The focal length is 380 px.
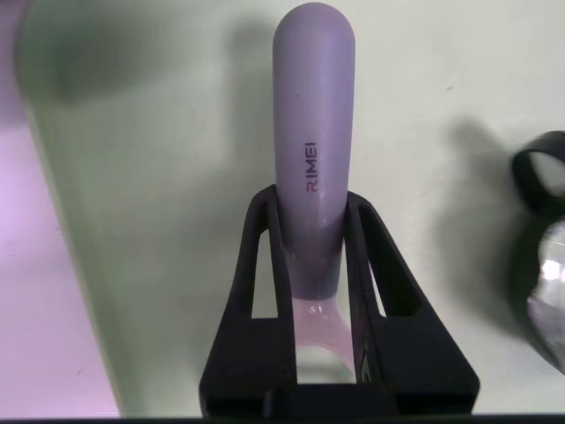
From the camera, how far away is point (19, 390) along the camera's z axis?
16.2 cm

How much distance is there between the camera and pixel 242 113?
15.1cm

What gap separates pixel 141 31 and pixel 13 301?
0.406 ft

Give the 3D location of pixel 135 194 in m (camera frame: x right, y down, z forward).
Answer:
(-0.059, -0.007, 0.153)

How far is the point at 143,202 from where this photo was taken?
154 millimetres

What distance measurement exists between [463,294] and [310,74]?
10.8 cm

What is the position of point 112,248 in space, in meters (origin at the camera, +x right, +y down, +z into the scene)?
(-0.070, 0.015, 0.155)

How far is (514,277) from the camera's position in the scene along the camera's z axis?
143 millimetres

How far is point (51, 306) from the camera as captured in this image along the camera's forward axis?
159 mm

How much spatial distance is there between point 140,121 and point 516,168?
145mm

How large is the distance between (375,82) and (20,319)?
0.177 meters

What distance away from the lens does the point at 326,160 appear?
13.0 centimetres

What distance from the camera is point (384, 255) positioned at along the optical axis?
0.404 feet

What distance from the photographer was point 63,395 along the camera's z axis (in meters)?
0.162
